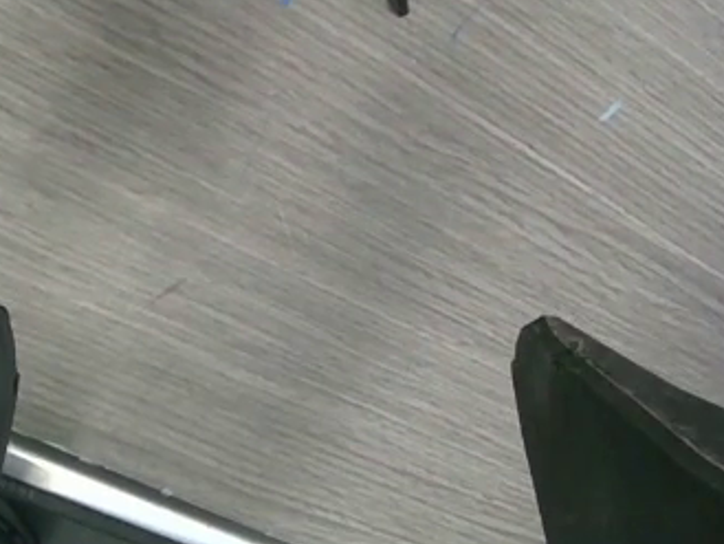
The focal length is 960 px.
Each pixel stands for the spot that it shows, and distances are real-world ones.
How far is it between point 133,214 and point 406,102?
8.9cm

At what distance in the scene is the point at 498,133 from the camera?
0.30 meters

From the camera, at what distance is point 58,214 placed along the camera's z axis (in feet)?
0.88

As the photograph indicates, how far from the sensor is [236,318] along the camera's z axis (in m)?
0.30

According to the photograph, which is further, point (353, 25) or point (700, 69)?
point (700, 69)

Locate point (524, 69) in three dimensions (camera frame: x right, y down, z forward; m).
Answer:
(0.050, -0.063, 0.297)

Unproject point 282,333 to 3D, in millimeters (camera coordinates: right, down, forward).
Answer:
(-26, 19, 304)

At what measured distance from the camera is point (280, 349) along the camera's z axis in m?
0.30

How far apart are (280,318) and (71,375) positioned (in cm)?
6.7

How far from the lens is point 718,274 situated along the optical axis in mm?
347

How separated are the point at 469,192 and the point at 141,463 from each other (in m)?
0.14

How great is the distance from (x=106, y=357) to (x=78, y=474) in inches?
1.60

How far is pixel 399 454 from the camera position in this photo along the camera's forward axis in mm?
332

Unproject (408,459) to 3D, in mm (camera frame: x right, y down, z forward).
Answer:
(15, 64, 334)

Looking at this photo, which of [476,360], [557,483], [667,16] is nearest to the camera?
[557,483]

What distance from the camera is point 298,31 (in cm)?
27.2

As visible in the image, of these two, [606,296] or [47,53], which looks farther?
[606,296]

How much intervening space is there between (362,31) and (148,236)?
0.287ft

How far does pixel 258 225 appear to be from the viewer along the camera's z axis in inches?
11.36

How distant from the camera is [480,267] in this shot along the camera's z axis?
31.7cm

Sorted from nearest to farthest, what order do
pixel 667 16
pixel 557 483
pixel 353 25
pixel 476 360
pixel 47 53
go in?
pixel 557 483, pixel 47 53, pixel 353 25, pixel 667 16, pixel 476 360

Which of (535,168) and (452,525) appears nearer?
(535,168)

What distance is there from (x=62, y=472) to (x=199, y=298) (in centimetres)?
7.1
